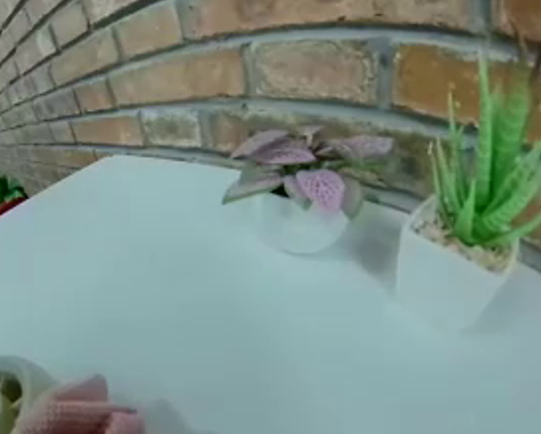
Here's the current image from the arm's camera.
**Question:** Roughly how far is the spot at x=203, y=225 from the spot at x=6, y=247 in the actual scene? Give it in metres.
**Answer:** It comes to 0.223 metres.

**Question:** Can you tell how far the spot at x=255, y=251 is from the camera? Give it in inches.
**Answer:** Estimated at 8.5 inches.

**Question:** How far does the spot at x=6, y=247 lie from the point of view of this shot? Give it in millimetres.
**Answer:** Looks like 241 millimetres.

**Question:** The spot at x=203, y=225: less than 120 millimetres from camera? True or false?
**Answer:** False

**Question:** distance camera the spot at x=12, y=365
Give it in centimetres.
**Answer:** 8.3 centimetres from the camera.

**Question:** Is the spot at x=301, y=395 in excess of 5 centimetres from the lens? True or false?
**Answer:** True

